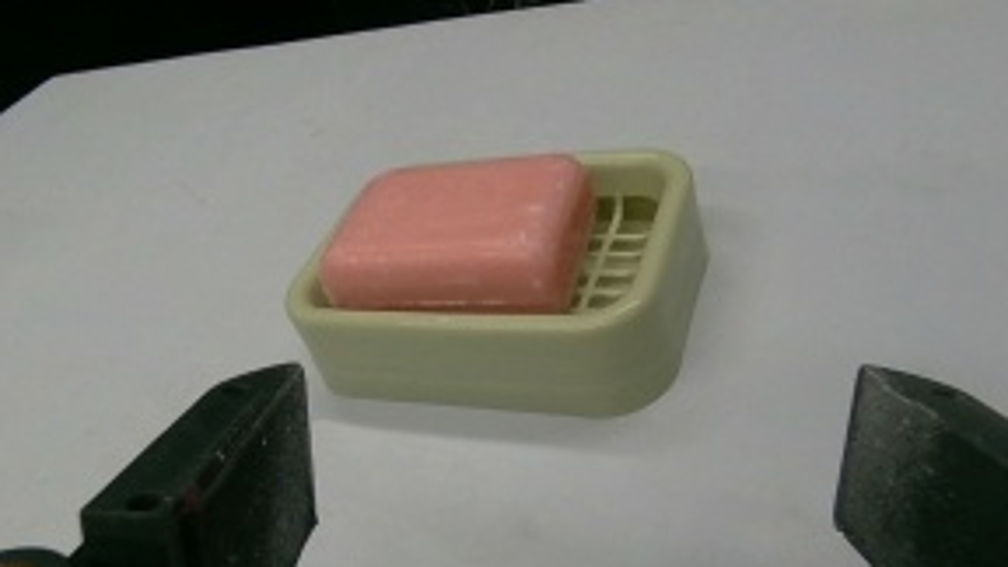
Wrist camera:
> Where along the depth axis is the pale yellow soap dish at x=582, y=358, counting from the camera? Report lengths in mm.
Approximately 201 mm
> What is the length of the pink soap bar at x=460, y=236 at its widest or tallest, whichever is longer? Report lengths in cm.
Approximately 8 cm
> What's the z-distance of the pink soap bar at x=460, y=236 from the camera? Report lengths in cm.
Approximately 21 cm
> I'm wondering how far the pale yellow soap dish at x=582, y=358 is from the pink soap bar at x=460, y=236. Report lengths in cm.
Approximately 5 cm
